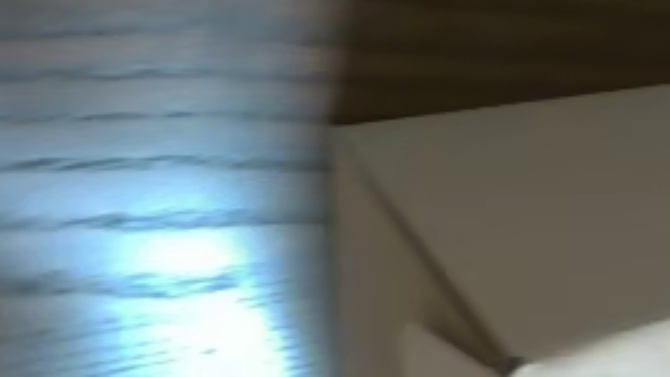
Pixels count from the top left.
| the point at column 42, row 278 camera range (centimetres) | 21.0 |
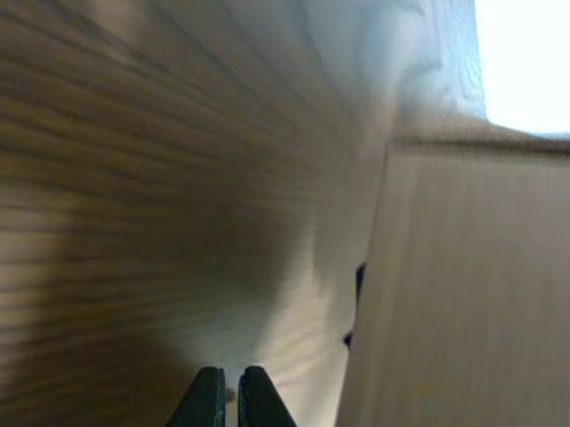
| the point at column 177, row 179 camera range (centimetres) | 15.3 |
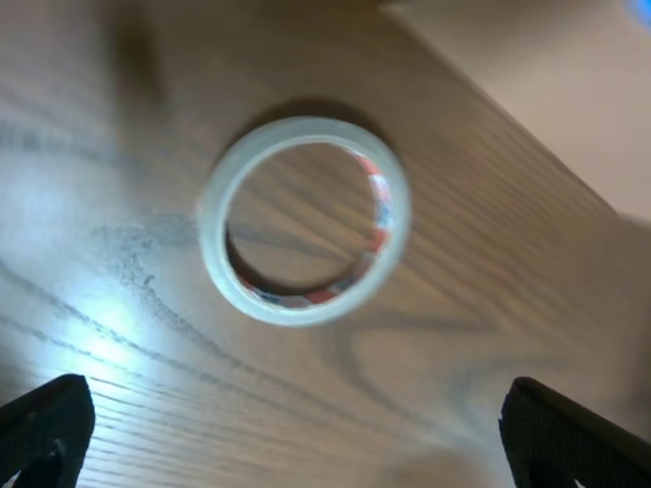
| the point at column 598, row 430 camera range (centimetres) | 7.3 |
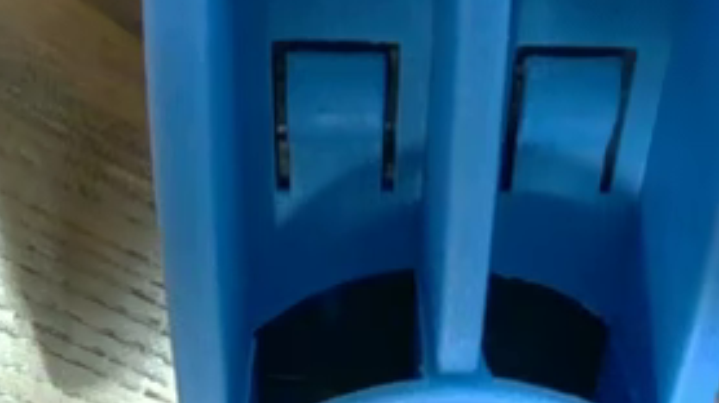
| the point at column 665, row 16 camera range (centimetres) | 7.6 |
